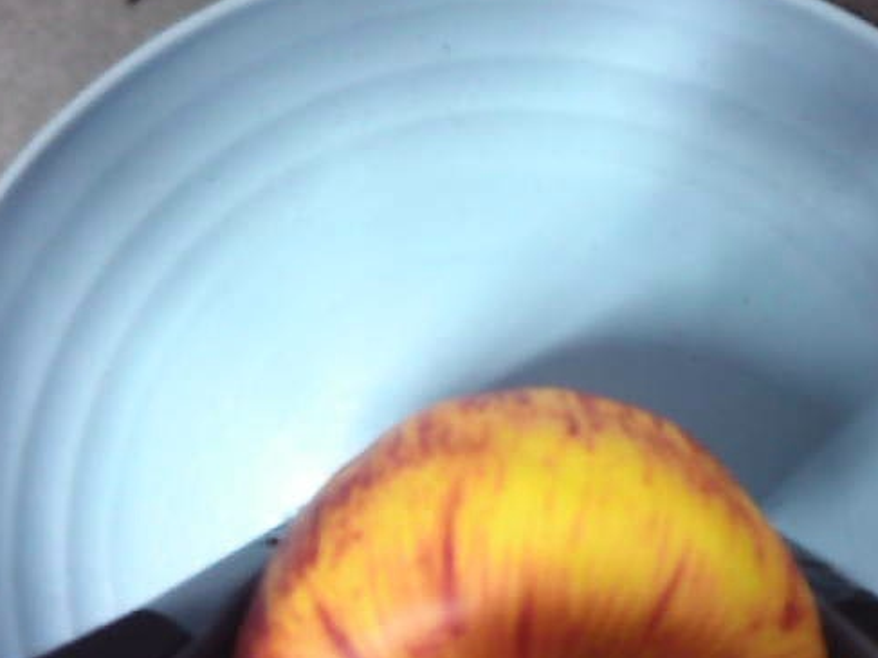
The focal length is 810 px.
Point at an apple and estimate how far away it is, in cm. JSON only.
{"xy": [538, 565], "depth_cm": 7.1}
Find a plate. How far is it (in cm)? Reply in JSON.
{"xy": [402, 181], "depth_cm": 13.5}
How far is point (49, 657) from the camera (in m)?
0.068
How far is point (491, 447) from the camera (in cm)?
7.8
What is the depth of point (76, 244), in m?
0.126
